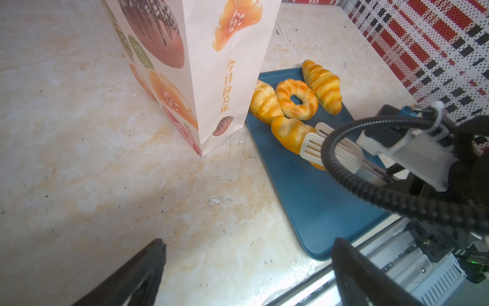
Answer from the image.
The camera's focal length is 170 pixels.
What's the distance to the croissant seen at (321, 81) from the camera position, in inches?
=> 16.0 in.
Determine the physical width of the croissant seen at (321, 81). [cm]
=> 6.3 cm.
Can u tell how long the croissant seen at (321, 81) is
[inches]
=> 5.7 in.
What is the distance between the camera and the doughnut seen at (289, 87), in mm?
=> 394 mm.
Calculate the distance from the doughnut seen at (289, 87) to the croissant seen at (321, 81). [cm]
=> 8.2 cm.
